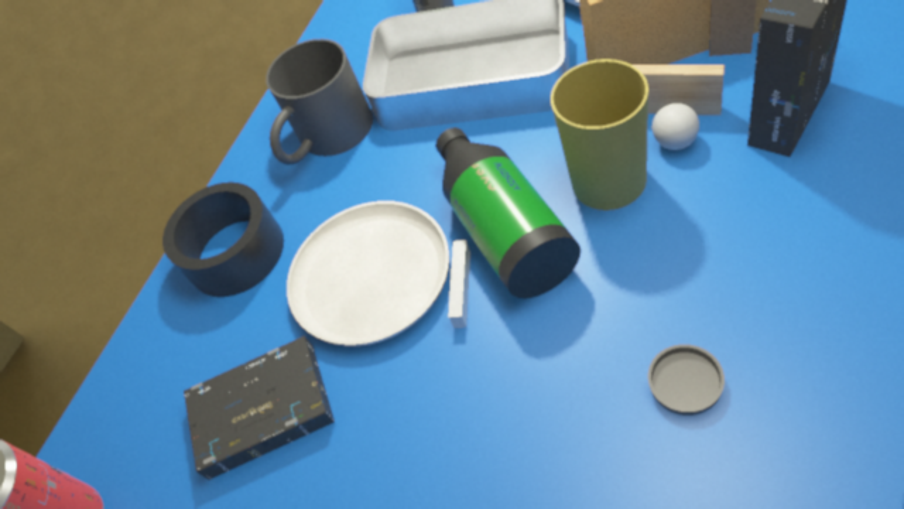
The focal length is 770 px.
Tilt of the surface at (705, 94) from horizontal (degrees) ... 90
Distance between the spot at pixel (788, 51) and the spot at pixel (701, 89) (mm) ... 111
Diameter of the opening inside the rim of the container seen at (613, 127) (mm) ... 70
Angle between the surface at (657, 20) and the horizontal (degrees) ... 90
